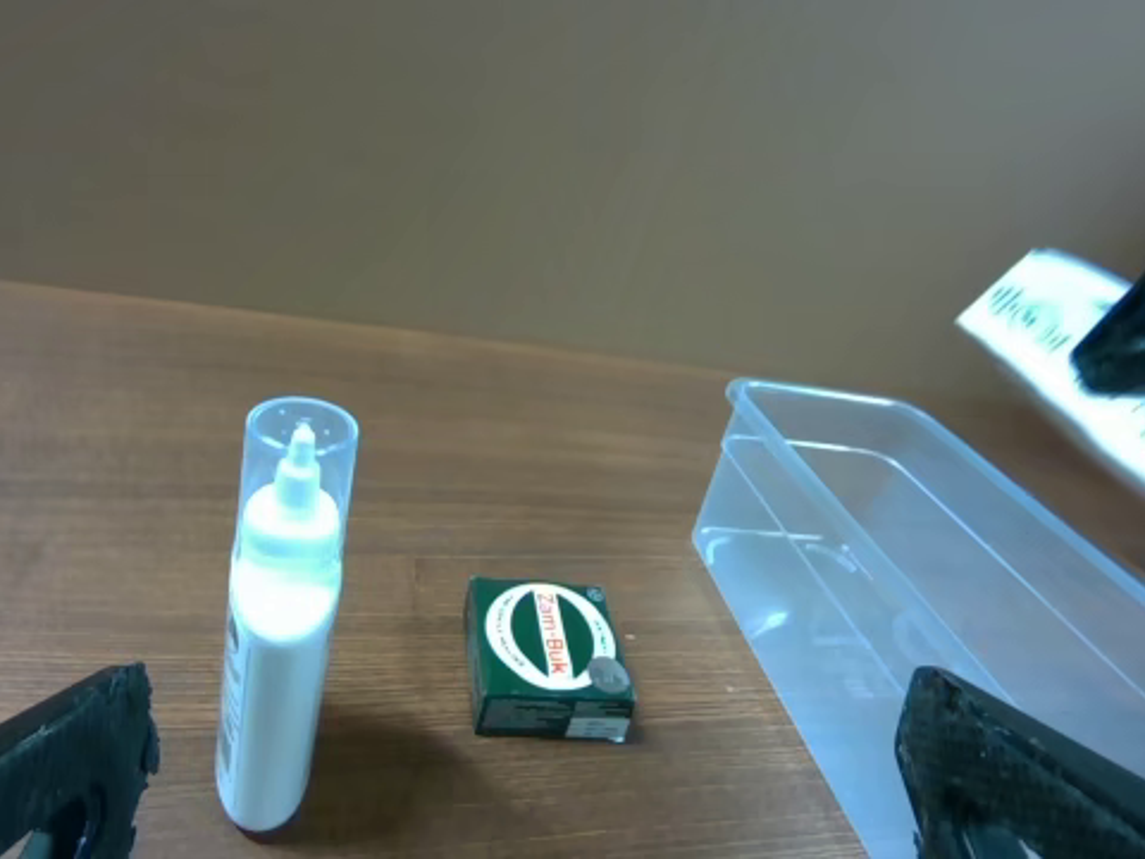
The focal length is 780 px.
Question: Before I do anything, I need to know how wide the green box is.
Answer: 0.063 meters

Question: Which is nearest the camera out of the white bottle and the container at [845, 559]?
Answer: the white bottle

